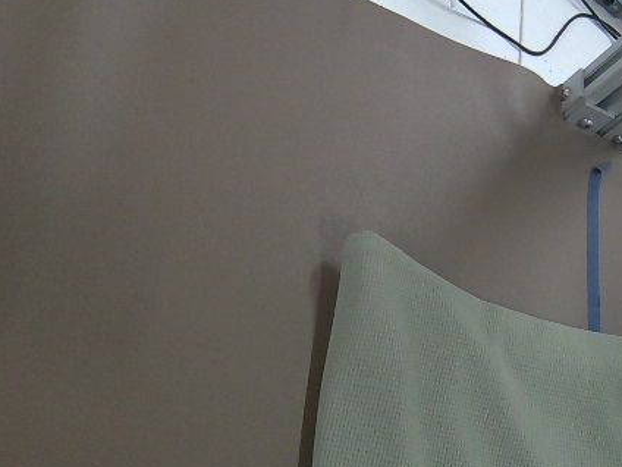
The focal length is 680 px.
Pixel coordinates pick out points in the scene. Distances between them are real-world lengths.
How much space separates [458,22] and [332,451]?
0.471 metres

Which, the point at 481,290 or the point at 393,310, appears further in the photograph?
the point at 481,290

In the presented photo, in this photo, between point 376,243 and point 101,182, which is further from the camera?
point 376,243

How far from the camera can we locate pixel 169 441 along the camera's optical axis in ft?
0.984

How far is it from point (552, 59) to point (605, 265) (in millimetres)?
316

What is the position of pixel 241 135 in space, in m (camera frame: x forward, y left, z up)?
(0.380, 0.037, 0.053)

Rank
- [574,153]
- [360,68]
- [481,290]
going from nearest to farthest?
[481,290] → [360,68] → [574,153]

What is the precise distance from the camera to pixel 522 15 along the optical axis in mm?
696

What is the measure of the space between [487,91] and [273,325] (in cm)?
23.7

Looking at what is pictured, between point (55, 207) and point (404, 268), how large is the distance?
17.8cm

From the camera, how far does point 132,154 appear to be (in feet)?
1.156

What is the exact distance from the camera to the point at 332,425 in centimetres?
32.6

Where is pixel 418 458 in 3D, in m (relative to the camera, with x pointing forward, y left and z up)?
(0.334, -0.054, -0.114)

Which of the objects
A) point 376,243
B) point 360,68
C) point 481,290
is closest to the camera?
point 376,243

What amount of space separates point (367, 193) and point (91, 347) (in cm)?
17.3

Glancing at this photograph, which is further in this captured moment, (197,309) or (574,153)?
(574,153)

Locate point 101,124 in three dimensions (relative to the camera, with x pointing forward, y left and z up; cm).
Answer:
(35.3, 10.3, 5.4)

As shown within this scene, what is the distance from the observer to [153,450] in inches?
11.67

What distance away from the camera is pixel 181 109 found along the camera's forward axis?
1.225ft

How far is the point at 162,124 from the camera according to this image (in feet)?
1.199

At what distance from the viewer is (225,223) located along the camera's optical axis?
355mm

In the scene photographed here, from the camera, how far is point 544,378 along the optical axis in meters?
0.384

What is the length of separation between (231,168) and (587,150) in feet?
0.878
